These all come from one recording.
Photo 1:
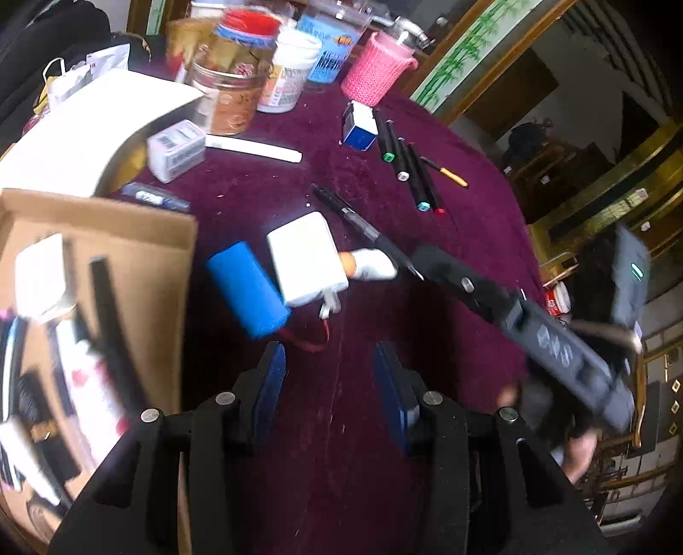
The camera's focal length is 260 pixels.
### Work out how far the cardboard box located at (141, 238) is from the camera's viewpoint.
15.0 cm

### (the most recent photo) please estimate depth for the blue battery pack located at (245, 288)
17.4 cm

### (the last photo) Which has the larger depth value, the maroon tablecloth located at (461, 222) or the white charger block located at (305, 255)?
the maroon tablecloth

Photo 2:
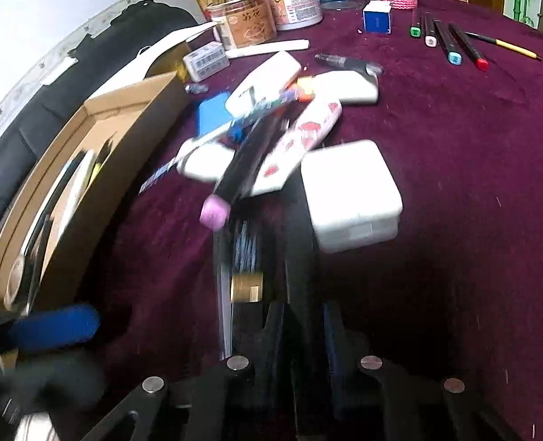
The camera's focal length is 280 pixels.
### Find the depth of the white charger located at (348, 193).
13.0 cm

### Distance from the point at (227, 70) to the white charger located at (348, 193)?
26.8 cm

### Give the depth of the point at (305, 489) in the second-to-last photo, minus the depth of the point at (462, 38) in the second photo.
-8.1 cm

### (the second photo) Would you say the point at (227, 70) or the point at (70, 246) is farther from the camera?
the point at (227, 70)

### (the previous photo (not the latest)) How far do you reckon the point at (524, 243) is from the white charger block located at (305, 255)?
56.0 cm

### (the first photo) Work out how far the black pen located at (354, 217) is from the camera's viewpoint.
23.7 cm

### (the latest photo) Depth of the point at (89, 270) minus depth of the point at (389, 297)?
6.9 cm

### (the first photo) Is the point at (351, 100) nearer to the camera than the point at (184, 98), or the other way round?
the point at (184, 98)

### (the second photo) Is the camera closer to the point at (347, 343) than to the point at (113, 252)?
yes

